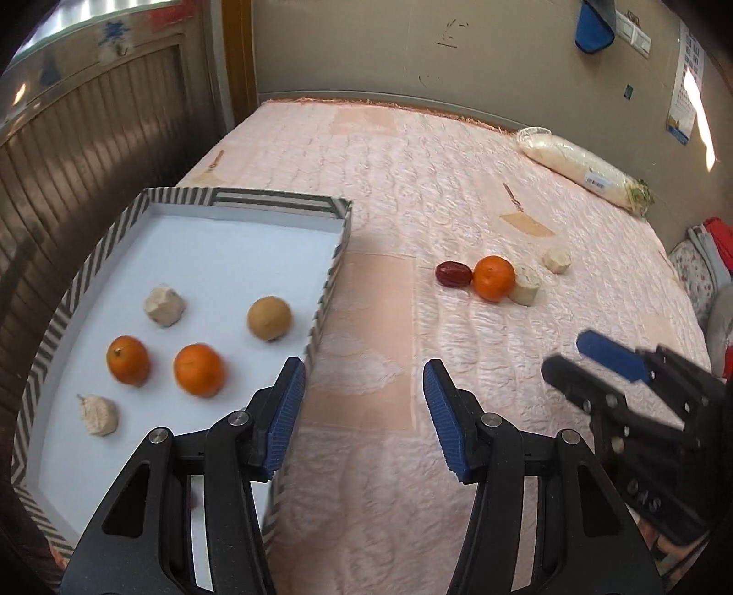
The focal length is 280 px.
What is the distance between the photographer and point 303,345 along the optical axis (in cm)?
17.3

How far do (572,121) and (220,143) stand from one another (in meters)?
0.852

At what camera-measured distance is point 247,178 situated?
282 millimetres

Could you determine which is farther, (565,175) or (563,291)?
(565,175)

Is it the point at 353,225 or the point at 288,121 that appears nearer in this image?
the point at 353,225

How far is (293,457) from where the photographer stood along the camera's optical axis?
135 millimetres

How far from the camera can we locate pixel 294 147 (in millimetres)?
328

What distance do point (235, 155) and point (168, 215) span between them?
0.137m

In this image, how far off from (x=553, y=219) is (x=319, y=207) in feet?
0.945

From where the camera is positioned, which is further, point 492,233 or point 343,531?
point 492,233

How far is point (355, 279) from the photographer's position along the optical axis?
206 millimetres

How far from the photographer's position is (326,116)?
403 millimetres

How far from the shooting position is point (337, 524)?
11.5 cm

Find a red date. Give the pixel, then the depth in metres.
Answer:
[452, 273], 0.199 metres

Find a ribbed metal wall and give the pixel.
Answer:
[69, 151]

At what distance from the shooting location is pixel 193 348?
5.47 inches

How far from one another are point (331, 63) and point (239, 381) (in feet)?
2.313

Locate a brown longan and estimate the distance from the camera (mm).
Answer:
[269,318], 157 mm

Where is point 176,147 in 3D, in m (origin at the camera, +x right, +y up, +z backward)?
(-0.361, 0.293, -0.401)

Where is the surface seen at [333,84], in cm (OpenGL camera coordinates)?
(-7.1, 52.8, -54.6)
